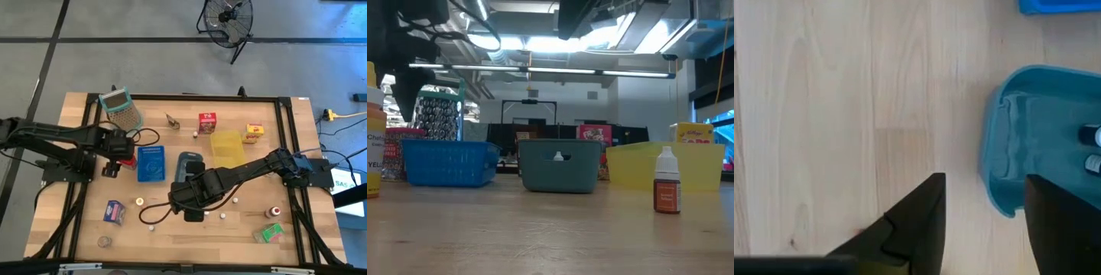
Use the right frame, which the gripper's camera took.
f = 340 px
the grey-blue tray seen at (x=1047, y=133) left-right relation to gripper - right
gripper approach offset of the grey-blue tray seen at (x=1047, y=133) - 17.4 centimeters
